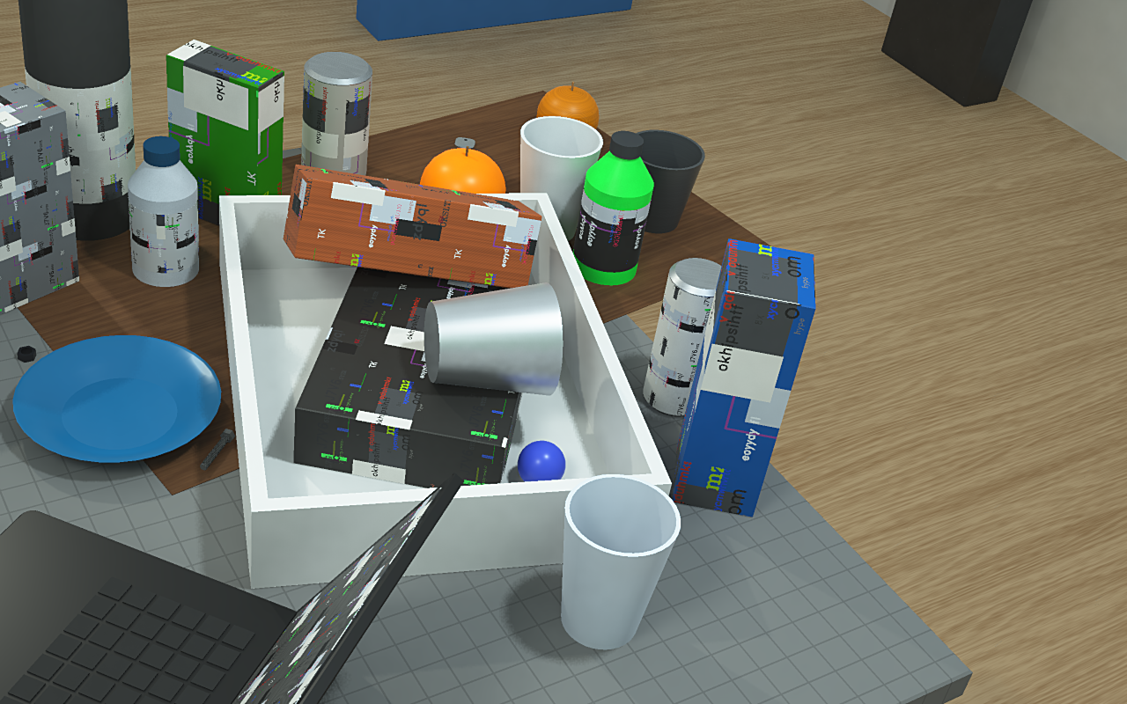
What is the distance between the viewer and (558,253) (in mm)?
1265

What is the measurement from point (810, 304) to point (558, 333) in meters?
0.20

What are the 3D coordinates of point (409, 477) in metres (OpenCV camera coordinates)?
(-0.118, 0.097, 1.098)

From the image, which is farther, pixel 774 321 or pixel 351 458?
pixel 351 458

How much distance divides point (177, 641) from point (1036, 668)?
5.712ft

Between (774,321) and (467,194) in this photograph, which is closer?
(774,321)

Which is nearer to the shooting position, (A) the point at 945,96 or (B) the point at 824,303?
(B) the point at 824,303

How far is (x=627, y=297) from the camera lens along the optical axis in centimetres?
135.4

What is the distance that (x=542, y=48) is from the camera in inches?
153.03

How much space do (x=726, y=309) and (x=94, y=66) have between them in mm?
587

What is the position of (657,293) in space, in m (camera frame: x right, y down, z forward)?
(0.090, -0.056, 1.366)

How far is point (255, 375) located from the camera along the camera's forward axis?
1.18m

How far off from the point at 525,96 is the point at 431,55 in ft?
7.17

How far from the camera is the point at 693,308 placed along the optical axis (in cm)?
114.9

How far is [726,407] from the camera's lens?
3.516ft

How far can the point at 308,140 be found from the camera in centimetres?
140.9

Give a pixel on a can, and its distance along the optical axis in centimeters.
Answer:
(336, 113), 137.9 centimeters

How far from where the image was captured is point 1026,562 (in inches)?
98.81

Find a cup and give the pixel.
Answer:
[669, 179]
